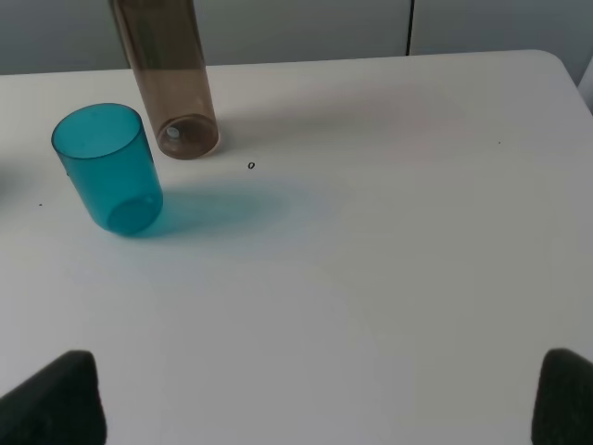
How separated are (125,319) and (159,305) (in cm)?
2.7

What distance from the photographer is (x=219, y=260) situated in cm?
46.7

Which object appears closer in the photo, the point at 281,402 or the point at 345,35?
the point at 281,402

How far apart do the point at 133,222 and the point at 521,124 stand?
38.8 centimetres

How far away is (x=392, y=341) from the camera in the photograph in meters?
0.414

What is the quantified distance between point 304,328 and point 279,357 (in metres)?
0.029

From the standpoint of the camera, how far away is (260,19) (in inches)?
29.48

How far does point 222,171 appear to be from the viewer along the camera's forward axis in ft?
1.766

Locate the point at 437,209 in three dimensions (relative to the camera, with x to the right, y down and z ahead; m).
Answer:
(0.123, -0.013, 0.501)

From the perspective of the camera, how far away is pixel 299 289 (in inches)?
17.56

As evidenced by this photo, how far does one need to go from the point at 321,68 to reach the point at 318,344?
35.8cm

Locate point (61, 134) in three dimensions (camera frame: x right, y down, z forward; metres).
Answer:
(-0.188, -0.071, 0.451)

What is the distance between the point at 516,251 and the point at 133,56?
1.166 feet

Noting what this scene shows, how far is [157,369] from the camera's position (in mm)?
404

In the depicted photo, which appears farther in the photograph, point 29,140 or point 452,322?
point 29,140

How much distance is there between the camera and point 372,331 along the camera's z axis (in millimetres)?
420

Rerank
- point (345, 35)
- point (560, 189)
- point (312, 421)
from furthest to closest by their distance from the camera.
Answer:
point (345, 35), point (560, 189), point (312, 421)

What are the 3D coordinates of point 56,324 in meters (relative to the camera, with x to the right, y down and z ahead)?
(-0.183, 0.076, 0.431)

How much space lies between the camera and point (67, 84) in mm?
633

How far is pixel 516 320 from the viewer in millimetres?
424

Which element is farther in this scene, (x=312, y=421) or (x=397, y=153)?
(x=397, y=153)

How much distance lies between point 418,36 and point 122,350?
22.45 inches

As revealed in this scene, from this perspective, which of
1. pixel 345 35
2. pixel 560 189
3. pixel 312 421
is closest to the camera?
pixel 312 421
